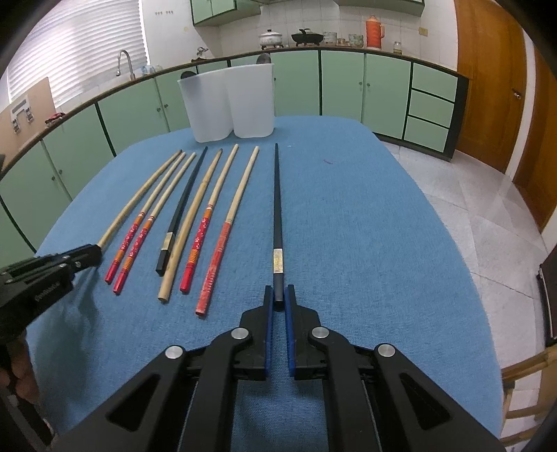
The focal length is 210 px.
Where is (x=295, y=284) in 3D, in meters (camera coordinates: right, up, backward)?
(0.010, -0.030, -0.133)

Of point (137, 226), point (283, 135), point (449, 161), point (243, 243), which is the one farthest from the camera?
point (449, 161)

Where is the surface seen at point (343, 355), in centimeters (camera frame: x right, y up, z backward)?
(2.1, -3.9, -6.1)

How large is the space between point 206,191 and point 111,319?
0.16 meters

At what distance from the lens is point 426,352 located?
0.292 feet

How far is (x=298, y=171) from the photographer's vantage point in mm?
229

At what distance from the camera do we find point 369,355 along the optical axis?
0.06 m

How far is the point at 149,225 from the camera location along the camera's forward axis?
183mm

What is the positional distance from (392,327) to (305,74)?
192.9 centimetres

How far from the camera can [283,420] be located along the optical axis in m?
0.08

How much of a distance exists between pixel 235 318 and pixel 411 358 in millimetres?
107

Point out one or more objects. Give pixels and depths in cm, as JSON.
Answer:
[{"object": "black chopstick", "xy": [276, 208], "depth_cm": 18.1}]

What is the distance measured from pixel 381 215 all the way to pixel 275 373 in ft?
0.49

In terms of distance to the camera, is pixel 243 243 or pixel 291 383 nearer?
pixel 291 383

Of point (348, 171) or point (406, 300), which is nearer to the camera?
point (406, 300)

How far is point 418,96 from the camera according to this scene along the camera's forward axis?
1085 mm

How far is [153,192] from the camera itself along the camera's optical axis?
222mm

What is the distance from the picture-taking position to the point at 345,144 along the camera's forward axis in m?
0.28
